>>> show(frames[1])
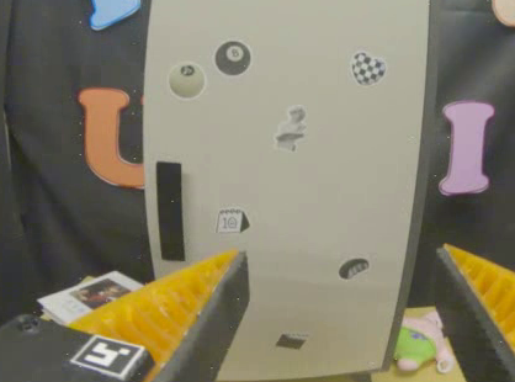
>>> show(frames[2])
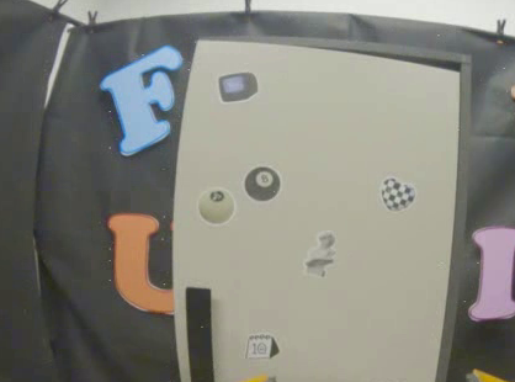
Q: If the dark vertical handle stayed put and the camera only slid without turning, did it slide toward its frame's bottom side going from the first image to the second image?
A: No
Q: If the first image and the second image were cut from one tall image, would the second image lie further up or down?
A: Up
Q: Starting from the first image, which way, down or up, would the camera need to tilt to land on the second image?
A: Up
